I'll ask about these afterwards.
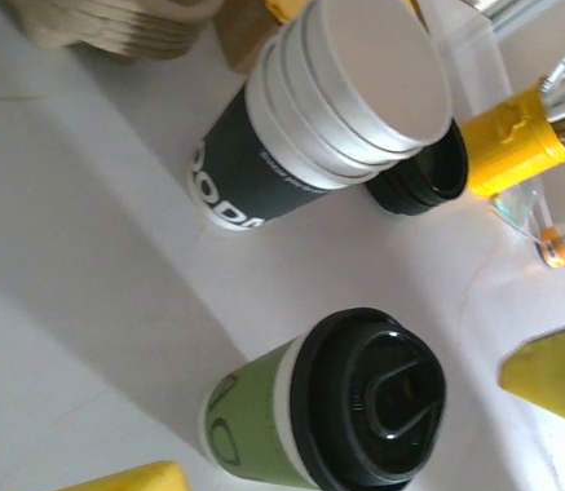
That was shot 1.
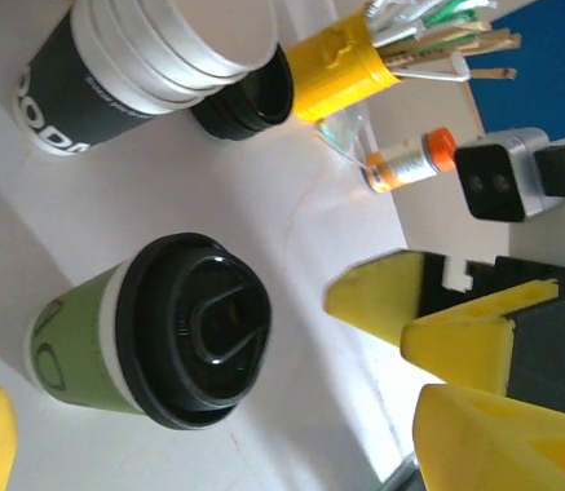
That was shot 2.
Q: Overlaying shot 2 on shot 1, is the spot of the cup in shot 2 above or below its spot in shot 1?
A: above
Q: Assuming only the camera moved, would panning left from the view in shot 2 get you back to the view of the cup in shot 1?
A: yes
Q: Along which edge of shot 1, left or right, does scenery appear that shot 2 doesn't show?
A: left
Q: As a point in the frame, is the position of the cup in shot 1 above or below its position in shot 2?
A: below
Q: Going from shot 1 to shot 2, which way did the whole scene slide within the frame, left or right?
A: left
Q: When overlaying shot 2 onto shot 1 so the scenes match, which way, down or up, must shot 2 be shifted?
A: down
